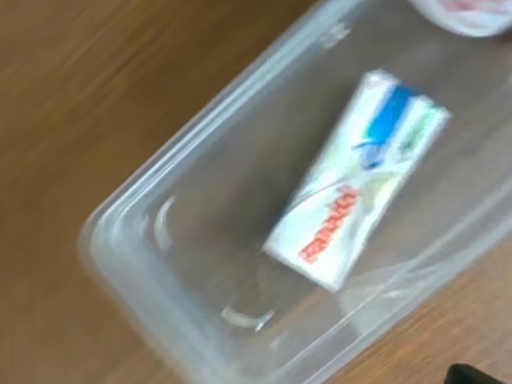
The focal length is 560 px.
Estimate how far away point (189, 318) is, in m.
0.37
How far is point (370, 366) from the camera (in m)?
0.36
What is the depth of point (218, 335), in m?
0.37
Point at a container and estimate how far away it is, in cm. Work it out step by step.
Position in the image: (254, 331)
Edges: (310, 12), (495, 242)
Size in pixels = √((495 - 310)² + (242 - 12)²) = 295 px
Real size ≈ 18.6 cm
Depth = focal length × real size / size in pixels = 560 × 18.6 / 295 = 35.3 cm
